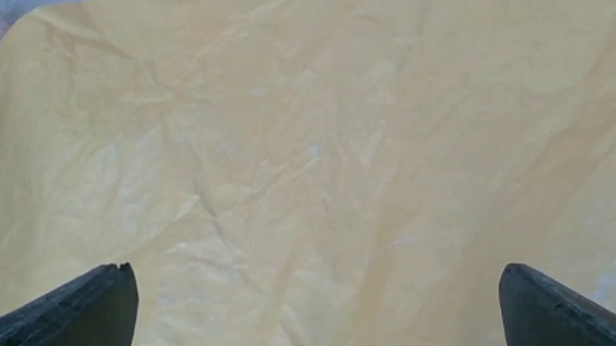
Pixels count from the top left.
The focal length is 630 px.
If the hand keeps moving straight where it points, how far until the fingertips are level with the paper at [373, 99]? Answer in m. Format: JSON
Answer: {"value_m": 0.211}
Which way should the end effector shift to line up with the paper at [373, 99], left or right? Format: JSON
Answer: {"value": "right"}
